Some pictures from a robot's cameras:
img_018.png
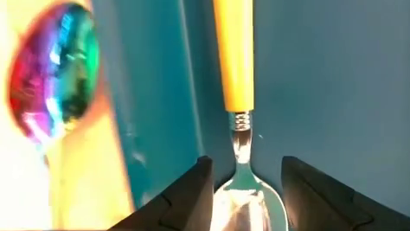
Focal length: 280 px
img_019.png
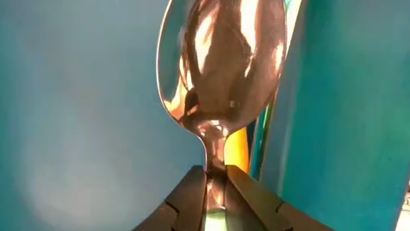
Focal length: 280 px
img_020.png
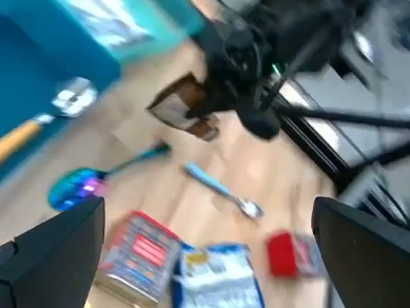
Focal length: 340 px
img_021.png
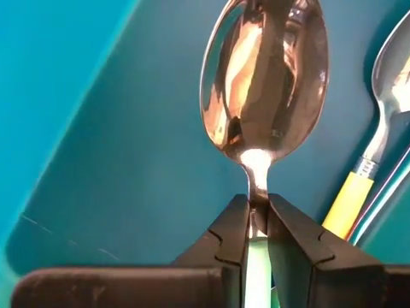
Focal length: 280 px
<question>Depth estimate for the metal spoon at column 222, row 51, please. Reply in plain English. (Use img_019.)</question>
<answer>Looks like 9.3 centimetres.</answer>
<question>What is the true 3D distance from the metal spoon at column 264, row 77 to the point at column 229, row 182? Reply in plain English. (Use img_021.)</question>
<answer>Looks like 6.7 centimetres.</answer>
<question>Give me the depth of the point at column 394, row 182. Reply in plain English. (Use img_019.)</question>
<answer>That's 12.4 centimetres.</answer>
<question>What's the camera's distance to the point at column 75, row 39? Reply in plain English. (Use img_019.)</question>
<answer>Maybe 12.4 centimetres.</answer>
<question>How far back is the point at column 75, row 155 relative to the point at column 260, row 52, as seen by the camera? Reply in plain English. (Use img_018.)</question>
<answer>2.8 centimetres behind.</answer>
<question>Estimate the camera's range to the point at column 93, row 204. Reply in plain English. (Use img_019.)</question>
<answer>About 14.3 centimetres from the camera.</answer>
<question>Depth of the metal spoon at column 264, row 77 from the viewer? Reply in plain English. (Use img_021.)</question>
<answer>8.9 centimetres or so.</answer>
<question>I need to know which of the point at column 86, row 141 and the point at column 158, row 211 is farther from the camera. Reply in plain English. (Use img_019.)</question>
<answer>My answer is the point at column 86, row 141.</answer>
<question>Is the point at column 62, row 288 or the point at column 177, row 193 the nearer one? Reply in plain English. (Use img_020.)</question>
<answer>The point at column 62, row 288 is nearer the lens.</answer>
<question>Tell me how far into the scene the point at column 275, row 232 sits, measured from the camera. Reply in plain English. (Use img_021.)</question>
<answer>8.5 centimetres, roughly.</answer>
